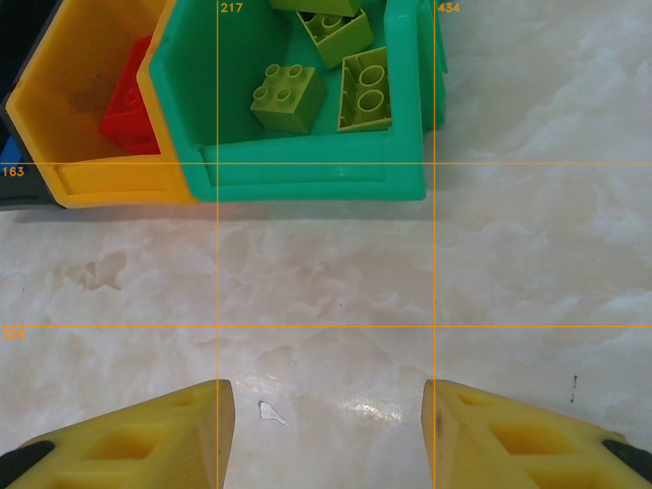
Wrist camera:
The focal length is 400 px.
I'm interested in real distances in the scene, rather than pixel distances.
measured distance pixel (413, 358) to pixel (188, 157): 141 millimeters.
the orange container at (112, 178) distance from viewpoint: 233 millimeters.
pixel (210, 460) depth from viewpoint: 77 millimeters.
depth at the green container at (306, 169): 177 millimeters.
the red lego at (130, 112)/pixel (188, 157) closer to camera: Pixel (188, 157).
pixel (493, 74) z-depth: 200 millimeters.
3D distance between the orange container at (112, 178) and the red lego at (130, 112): 40 millimeters.
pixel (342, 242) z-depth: 200 millimeters.
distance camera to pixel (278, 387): 186 millimeters.
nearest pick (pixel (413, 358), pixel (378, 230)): Pixel (413, 358).
